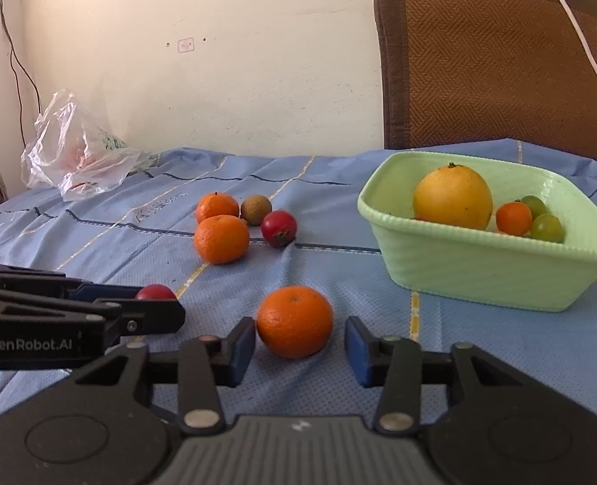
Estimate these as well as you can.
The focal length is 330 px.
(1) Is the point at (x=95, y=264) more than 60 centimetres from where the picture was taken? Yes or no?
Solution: no
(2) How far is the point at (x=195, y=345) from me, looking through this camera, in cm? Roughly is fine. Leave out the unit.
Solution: 9
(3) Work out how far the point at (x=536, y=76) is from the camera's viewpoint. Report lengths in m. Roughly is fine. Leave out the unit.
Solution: 0.32
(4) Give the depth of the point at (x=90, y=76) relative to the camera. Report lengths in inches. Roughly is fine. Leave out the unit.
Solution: 21
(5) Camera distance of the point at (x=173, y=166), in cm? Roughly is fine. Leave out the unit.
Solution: 52
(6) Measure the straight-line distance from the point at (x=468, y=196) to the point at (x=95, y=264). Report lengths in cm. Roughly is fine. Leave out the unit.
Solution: 31
